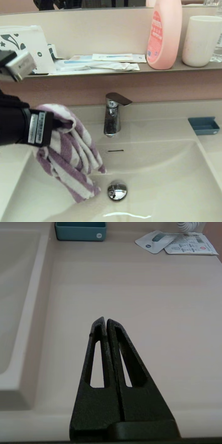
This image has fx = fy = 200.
<question>Is the surface at (x=171, y=374) farther from the camera than the flat cream-beige counter seen at (x=157, y=314)?
1) Yes 2) No</question>
<answer>2) No</answer>
<question>Is the surface at (x=144, y=344) farther from the camera than the surface at (x=137, y=262)?
1) Yes 2) No</question>
<answer>2) No</answer>
<question>Is the surface at (x=4, y=357) farther from the camera than the surface at (x=201, y=250)?
1) Yes 2) No</question>
<answer>2) No</answer>
<question>Is the surface at (x=130, y=328) farther from the camera than the surface at (x=26, y=303)?
1) Yes 2) No</question>
<answer>1) Yes</answer>
<question>How much distance lies between the surface at (x=130, y=328) and the flat cream-beige counter seen at (x=157, y=314), point to point?
1) 59 mm 2) 12 mm 3) 27 mm 4) 6 mm</question>
<answer>1) 59 mm</answer>
<question>How far is the surface at (x=26, y=303) away from the surface at (x=144, y=344)?
1) 348 mm 2) 183 mm</question>
<answer>2) 183 mm</answer>
